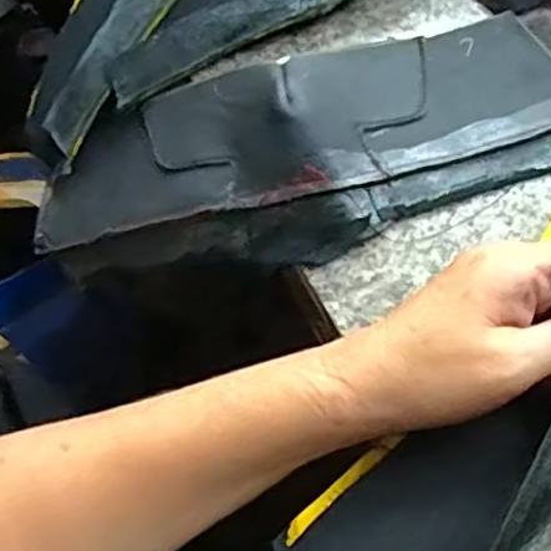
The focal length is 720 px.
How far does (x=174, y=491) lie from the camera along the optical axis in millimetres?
296

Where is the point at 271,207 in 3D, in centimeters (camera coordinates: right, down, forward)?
(-0.1, -3.5, 36.4)

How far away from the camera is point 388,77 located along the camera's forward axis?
38.8 centimetres

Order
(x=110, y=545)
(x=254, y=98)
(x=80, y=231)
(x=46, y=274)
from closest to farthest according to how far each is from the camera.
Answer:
1. (x=110, y=545)
2. (x=254, y=98)
3. (x=80, y=231)
4. (x=46, y=274)

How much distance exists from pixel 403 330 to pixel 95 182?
0.218 meters

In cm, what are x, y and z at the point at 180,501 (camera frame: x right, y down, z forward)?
(-3.7, 9.1, 29.9)

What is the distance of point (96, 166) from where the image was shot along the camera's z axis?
0.420 metres

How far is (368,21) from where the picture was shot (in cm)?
41.9

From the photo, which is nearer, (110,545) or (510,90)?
(110,545)

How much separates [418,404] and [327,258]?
10.6 cm

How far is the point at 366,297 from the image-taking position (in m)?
0.350

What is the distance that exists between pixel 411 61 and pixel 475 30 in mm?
42

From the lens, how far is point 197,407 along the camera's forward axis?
0.959 feet

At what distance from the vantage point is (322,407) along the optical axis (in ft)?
0.928

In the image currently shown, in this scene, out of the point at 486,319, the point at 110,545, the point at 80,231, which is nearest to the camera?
the point at 486,319

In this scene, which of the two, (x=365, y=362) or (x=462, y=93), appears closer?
(x=365, y=362)

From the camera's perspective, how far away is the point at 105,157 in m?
0.418

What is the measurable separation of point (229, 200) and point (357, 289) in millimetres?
79

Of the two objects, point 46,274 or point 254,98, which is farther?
point 46,274

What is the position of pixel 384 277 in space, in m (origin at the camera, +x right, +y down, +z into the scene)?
(0.054, 0.001, 0.353)

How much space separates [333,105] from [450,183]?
7.3cm

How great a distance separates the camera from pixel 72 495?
0.291 m

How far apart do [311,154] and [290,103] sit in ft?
0.090
